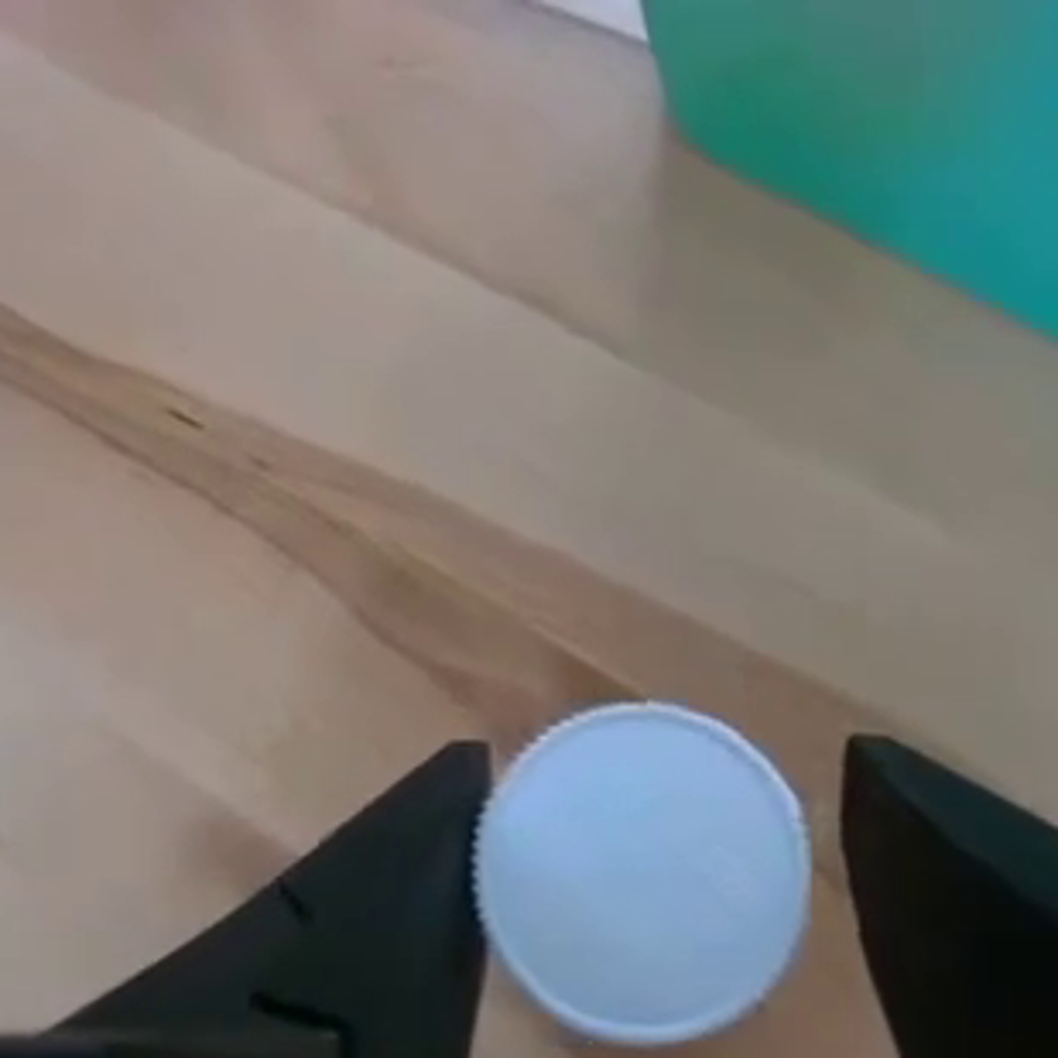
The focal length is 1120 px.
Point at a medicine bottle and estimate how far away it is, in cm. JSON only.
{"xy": [645, 871], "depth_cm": 8.9}
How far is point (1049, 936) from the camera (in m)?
0.069
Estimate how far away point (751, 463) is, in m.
0.163
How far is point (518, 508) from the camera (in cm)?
16.4
